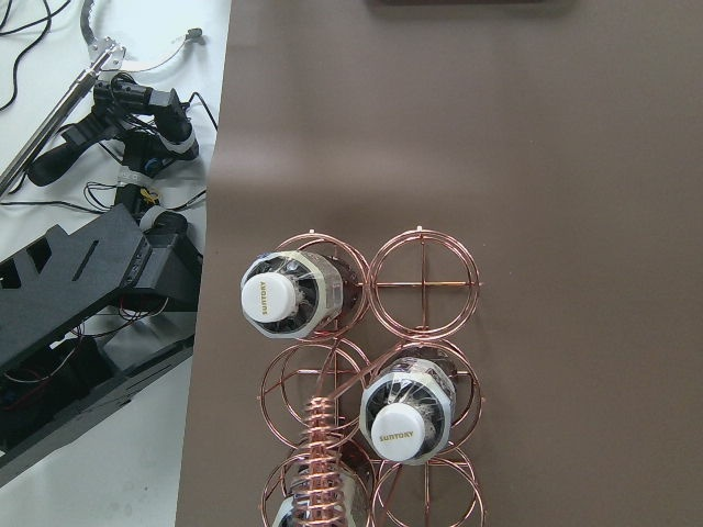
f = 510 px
Judging by the image, how wide do you think the white cap located at (x=399, y=423) is?
1. 5.4 centimeters
2. 3.0 centimeters
2.
